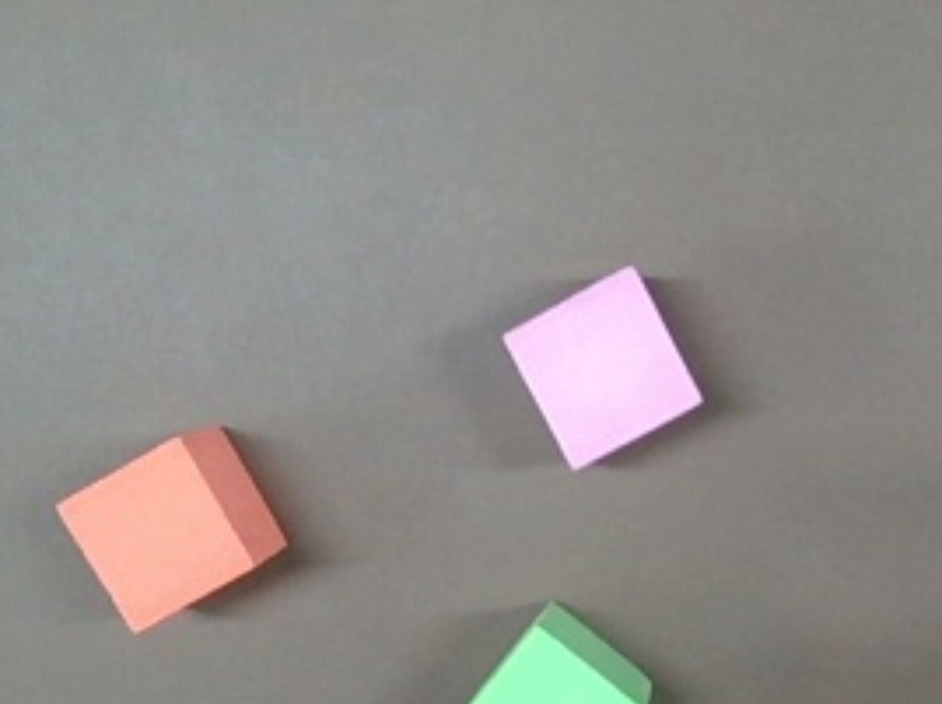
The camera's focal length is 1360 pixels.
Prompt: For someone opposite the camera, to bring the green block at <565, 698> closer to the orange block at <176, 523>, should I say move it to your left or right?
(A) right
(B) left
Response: (A) right

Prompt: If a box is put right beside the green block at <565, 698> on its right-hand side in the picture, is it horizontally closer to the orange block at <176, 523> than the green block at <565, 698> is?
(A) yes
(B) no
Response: (B) no

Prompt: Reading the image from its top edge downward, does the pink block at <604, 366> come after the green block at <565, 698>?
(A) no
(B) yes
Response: (A) no

